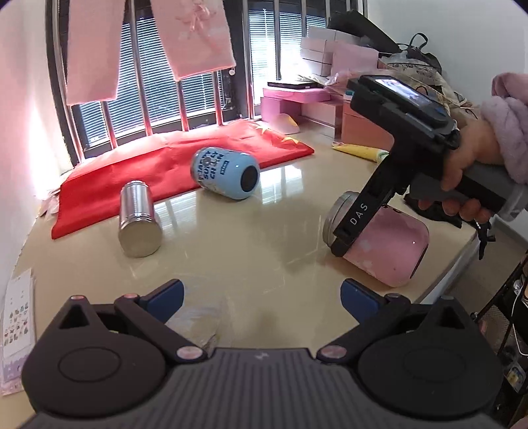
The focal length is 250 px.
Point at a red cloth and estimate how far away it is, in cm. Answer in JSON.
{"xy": [158, 160], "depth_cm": 56.6}
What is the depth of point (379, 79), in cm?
17.4
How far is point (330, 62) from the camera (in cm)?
71.2
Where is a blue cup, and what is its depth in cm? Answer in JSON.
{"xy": [230, 173], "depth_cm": 39.6}
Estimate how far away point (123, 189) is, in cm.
39.0
